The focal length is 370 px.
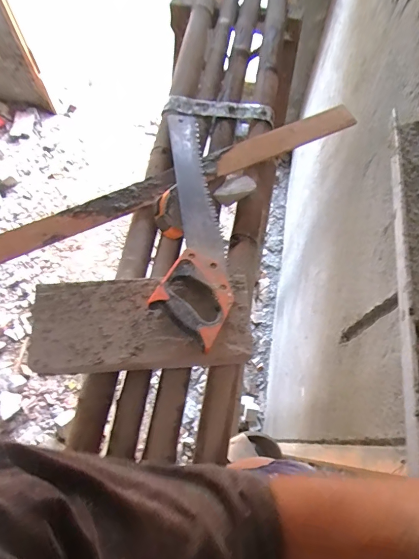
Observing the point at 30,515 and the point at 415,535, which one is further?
the point at 415,535

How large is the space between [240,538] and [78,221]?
61.7 centimetres

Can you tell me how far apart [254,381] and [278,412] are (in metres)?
0.677

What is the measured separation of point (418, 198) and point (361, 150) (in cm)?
54.3

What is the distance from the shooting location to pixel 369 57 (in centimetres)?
115.0

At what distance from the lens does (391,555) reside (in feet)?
0.668

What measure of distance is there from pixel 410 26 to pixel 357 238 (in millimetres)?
500

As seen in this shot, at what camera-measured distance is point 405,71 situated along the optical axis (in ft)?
2.739

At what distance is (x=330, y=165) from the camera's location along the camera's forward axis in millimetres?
1474

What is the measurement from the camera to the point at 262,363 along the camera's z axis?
2.280 metres

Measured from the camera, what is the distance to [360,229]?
0.972m

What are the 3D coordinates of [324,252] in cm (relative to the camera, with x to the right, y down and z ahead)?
(42.2, -10.0, 134.3)

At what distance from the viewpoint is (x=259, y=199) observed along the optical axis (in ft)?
2.320

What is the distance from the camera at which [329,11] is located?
2.104 meters

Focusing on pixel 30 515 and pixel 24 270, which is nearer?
pixel 30 515

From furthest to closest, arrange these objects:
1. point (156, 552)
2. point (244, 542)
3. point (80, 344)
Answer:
1. point (80, 344)
2. point (244, 542)
3. point (156, 552)

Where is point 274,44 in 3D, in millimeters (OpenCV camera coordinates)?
(160, -577, 897)

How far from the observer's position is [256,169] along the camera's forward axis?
2.584 ft

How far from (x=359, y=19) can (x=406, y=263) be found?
1238 millimetres

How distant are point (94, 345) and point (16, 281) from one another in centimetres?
231.3

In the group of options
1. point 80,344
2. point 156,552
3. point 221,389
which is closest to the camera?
point 156,552

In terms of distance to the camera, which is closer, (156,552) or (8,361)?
(156,552)

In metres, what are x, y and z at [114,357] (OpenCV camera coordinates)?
(-0.139, 0.115, 0.537)
